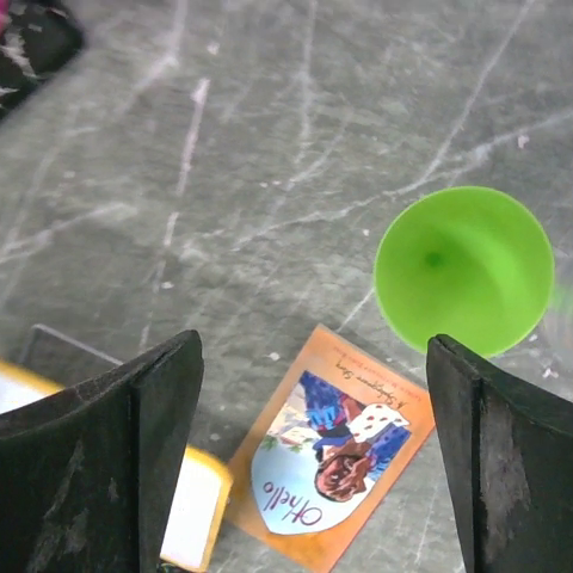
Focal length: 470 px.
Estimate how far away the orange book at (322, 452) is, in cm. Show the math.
True size ≈ 12.8 cm
Endpoints: (261, 414), (386, 493)
Apparent size = √((386 − 261)² + (493 − 414)²) = 148 px
Distance = focal length × true size / apparent size = 470 × 12.8 / 148 = 40.6 cm
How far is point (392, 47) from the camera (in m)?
0.366
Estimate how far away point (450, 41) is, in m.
0.361
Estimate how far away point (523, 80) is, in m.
0.359
